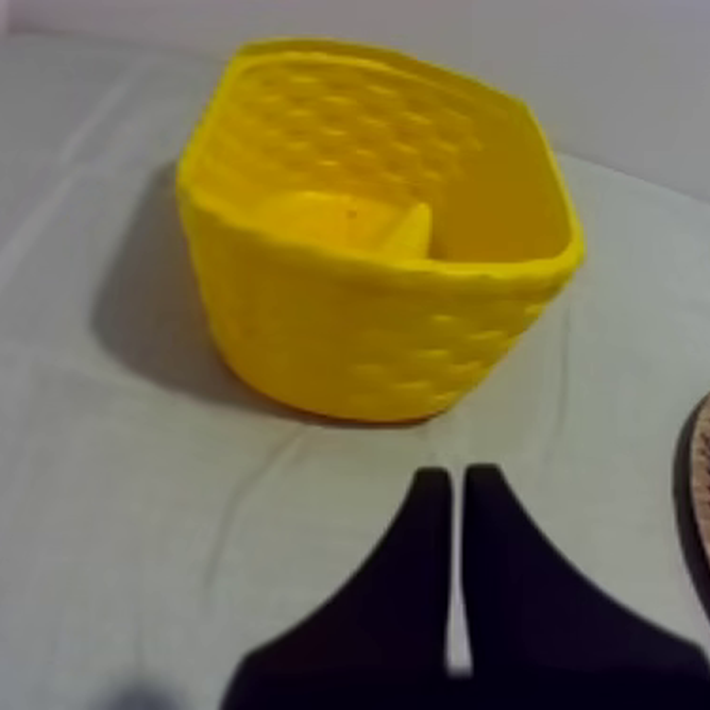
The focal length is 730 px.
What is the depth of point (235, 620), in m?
0.278
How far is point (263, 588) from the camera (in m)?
0.294
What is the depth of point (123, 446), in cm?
32.6
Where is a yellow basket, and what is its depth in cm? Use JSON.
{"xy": [380, 350], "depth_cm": 32.8}
